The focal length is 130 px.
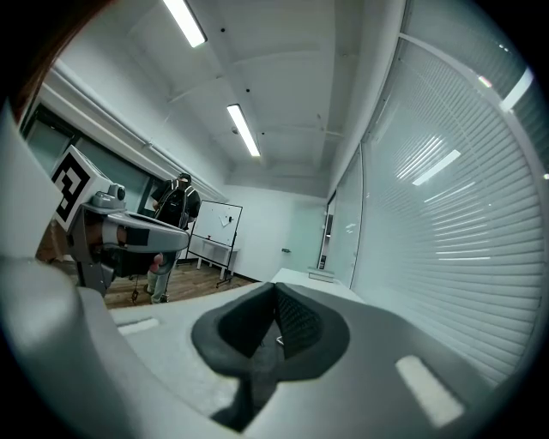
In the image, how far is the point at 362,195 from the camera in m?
1.059

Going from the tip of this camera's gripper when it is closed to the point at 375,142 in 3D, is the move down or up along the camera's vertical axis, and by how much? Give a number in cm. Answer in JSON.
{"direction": "up", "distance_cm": 71.3}

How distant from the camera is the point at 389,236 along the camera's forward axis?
1.930 feet

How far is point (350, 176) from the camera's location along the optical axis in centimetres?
159.2

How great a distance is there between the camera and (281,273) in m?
1.054

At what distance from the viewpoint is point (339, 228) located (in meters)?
1.708

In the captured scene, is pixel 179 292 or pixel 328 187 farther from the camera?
pixel 328 187

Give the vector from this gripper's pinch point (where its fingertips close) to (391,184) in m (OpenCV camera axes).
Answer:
(0.730, -0.264, 0.526)

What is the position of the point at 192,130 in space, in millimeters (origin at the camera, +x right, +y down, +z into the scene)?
(-1953, -2085, 2421)

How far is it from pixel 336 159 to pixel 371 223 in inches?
93.32

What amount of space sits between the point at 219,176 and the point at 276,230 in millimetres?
2430

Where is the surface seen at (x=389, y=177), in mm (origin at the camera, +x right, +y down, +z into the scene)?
(743, -272, 665)

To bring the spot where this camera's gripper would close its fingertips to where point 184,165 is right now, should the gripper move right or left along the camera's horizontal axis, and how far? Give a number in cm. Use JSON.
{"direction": "left", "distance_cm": 186.0}

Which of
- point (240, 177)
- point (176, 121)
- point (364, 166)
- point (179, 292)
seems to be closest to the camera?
point (364, 166)

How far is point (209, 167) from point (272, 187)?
1.875 m

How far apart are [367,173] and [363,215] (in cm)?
39.8

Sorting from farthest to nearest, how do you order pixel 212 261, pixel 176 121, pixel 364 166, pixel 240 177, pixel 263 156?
pixel 240 177 > pixel 263 156 > pixel 212 261 > pixel 176 121 > pixel 364 166

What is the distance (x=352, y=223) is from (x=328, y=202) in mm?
2047

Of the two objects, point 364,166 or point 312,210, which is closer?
point 364,166

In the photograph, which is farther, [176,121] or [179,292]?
[176,121]

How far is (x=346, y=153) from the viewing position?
1.763 m

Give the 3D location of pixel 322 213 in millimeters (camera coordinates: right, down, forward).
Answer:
(1203, -143, 3208)

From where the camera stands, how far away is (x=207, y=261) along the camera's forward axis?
357.5cm

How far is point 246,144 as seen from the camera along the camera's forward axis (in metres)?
2.429

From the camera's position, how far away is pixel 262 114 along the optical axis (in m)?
2.285

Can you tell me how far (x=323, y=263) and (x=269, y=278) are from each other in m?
1.379

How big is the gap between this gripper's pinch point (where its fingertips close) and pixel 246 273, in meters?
3.525
